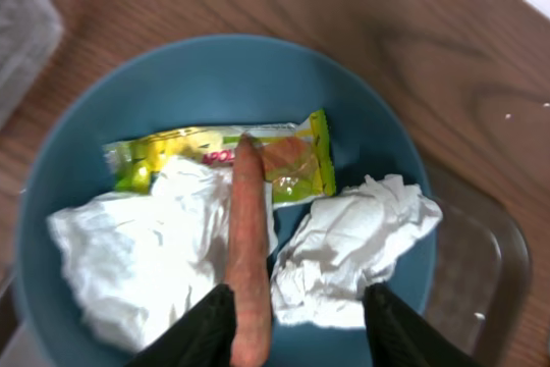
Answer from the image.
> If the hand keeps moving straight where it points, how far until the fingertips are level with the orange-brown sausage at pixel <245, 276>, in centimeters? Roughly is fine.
The orange-brown sausage at pixel <245, 276>: 6 cm.
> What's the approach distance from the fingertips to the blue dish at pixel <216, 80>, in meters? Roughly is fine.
0.12 m in the pointing direction.
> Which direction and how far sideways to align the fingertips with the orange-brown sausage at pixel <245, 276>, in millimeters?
From here, 25 mm left.
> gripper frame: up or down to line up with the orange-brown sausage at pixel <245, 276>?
Move the gripper down.
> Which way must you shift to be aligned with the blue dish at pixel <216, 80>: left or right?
My answer: left.
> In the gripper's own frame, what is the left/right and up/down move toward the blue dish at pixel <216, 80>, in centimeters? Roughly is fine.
You'd move 4 cm left and 4 cm up.
